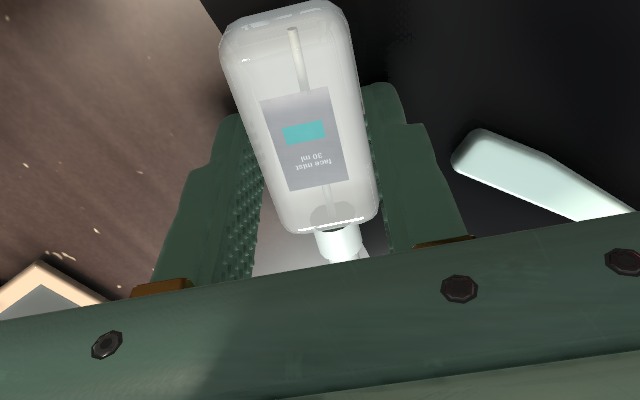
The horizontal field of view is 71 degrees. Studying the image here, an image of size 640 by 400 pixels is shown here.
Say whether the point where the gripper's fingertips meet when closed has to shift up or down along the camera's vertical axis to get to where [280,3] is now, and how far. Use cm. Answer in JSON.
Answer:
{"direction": "up", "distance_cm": 3.1}

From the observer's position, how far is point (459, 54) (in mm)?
140

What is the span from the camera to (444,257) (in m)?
0.064

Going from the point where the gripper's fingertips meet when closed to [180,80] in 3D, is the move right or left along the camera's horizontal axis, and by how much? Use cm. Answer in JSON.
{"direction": "left", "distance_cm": 4.1}

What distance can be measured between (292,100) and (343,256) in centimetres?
6.6

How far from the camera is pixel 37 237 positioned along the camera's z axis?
0.594 ft

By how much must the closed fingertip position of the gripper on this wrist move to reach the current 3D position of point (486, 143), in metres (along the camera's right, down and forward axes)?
(0.059, 0.006, 0.001)

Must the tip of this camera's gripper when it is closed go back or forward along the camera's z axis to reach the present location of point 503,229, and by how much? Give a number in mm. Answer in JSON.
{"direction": "forward", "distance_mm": 37}

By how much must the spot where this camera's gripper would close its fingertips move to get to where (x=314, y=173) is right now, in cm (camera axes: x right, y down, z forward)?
(0.1, 1.7, -1.3)

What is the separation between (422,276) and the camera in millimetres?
62

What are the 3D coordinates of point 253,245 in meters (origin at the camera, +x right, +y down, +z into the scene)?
(-0.018, 0.012, 0.120)

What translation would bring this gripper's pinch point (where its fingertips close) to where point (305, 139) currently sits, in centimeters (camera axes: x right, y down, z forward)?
(-0.1, 0.7, -2.0)

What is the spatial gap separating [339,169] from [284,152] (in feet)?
0.058

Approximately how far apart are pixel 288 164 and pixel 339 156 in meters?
0.015

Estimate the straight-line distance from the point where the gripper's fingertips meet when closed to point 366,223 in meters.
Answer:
0.052

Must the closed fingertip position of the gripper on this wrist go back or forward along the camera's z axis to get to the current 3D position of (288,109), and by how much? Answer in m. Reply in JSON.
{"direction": "back", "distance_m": 0.027}

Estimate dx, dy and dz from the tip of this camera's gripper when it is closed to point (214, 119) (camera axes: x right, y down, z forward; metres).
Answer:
(-0.032, -0.002, 0.000)

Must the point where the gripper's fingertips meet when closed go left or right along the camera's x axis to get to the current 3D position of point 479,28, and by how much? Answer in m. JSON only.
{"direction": "right", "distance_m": 0.050}

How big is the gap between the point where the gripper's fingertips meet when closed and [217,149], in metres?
0.035

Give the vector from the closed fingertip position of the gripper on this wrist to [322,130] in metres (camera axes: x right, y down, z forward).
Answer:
(0.004, 0.005, -0.022)
